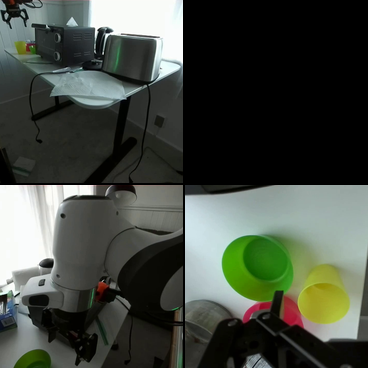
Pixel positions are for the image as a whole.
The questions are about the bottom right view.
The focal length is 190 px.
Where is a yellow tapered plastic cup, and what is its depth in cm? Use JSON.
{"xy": [324, 304], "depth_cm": 32.8}
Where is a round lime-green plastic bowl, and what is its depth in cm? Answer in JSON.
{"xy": [266, 259], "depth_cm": 34.9}
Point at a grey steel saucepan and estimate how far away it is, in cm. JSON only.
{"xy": [202, 313], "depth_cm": 36.0}
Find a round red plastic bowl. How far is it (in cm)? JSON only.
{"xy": [291, 311], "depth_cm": 39.1}
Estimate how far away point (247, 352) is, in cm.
11.2
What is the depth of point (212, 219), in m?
0.33
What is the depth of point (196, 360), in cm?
42.3
